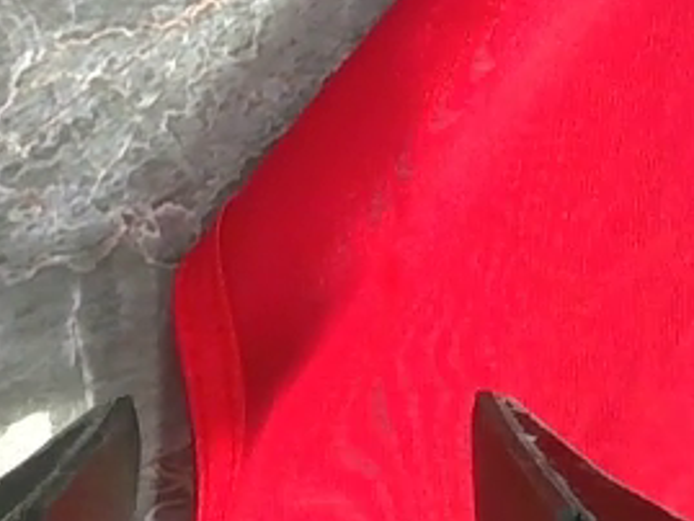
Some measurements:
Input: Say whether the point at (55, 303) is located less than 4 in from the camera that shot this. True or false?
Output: False
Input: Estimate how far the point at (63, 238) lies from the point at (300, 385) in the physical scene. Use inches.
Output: Straight line: 2.1 in.
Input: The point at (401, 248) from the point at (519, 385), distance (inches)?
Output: Around 2.0 in.
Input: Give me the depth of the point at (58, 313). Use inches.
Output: 6.0 in from the camera.
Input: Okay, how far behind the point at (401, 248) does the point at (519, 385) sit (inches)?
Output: 1.2 in farther.
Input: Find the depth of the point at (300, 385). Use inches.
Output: 7.1 in.
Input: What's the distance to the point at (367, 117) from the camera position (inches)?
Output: 6.9 in from the camera.
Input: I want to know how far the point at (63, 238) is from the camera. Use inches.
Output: Approximately 5.9 in.
